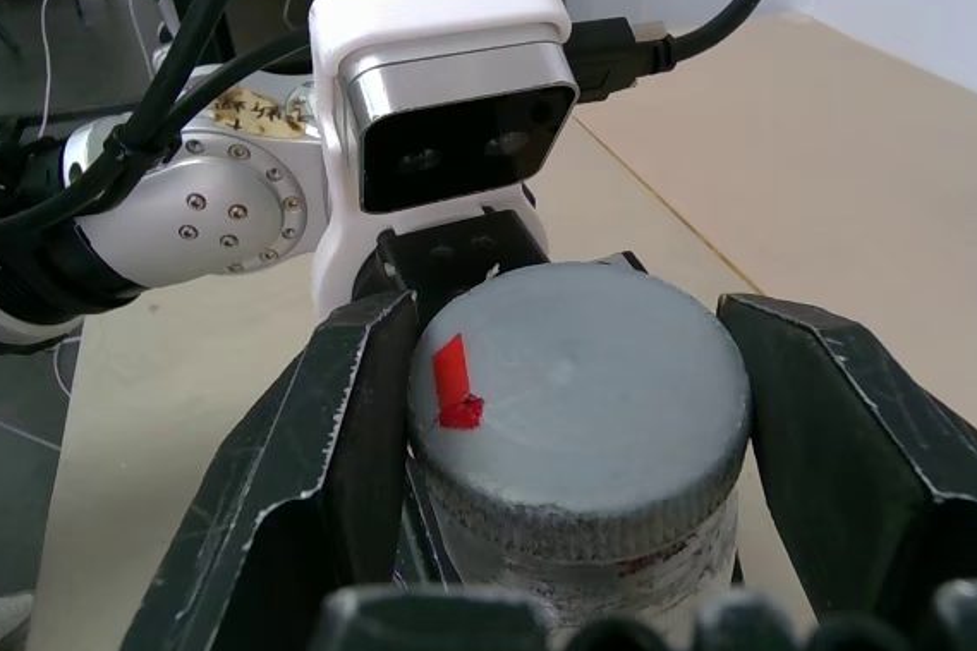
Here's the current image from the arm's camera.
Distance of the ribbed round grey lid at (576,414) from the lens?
8.4 cm

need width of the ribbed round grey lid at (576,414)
4.2 cm

